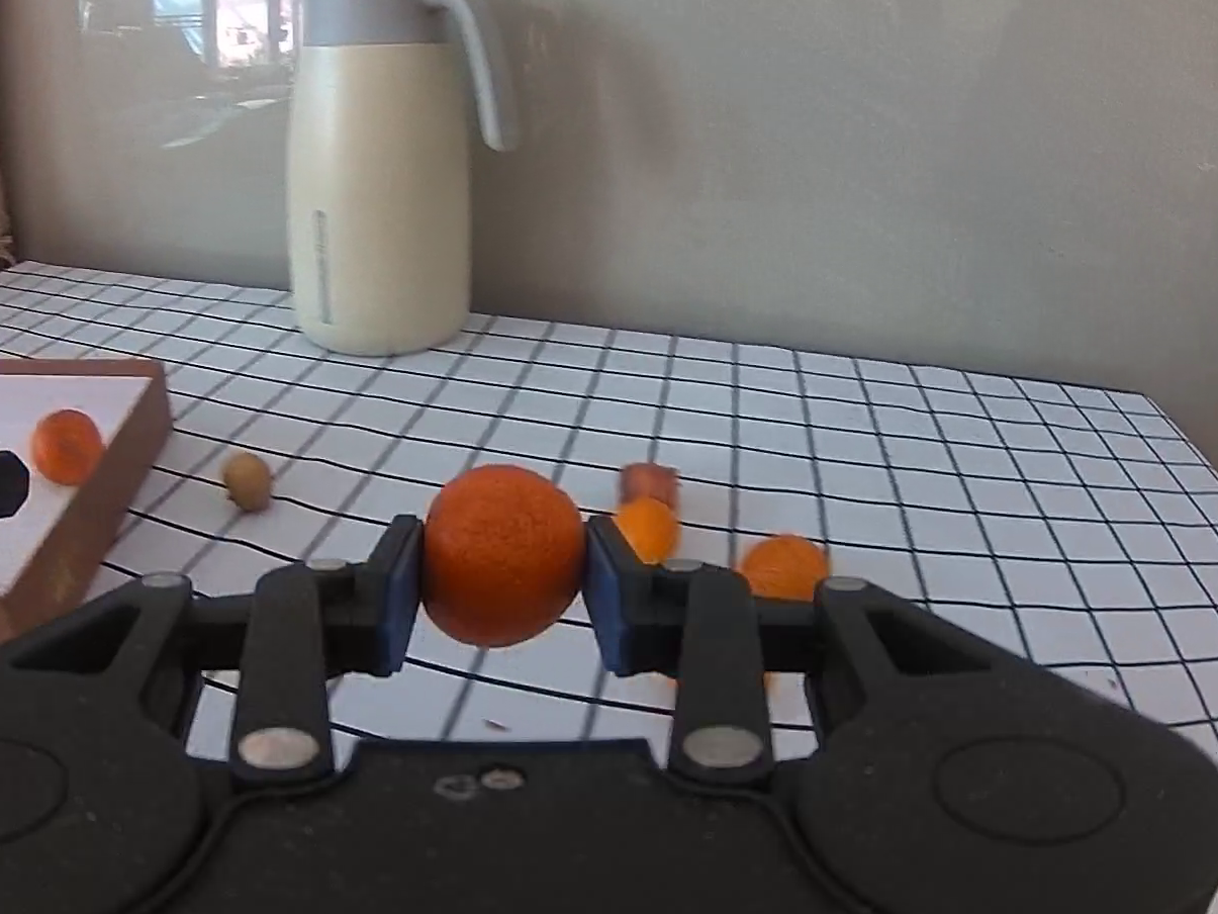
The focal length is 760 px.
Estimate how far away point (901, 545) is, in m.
0.334
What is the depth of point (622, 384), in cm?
50.1
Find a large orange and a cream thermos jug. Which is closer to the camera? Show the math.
Large orange: at (501, 569), depth ~ 12.3 cm
Cream thermos jug: at (378, 150), depth ~ 48.1 cm
Depths: 12.3 < 48.1
Closer to the camera: large orange
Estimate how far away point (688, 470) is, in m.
0.406
